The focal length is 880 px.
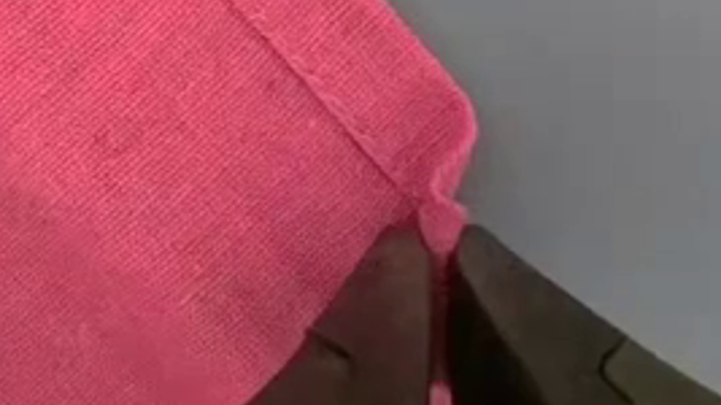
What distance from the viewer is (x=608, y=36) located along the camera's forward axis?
0.329ft

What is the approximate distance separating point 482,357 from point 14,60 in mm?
63

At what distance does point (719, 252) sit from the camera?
10.9 centimetres

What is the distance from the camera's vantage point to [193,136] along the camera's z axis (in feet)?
0.351

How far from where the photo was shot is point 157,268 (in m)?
0.111

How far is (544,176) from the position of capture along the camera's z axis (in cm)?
10.5

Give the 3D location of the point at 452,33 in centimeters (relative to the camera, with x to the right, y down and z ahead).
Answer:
(1.1, -1.9, 10.0)

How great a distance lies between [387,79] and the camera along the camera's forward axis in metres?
0.103

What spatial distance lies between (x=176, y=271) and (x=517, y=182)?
0.043 meters

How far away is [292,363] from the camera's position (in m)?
0.072

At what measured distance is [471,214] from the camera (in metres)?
0.106

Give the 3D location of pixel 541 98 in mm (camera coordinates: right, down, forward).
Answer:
(21, -12, 102)

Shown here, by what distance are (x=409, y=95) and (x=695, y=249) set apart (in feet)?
0.131

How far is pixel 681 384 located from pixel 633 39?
45 mm

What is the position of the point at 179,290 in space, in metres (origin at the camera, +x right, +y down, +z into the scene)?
(-0.023, 0.011, 0.112)

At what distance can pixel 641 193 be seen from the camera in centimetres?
10.6

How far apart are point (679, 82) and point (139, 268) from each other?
69 millimetres
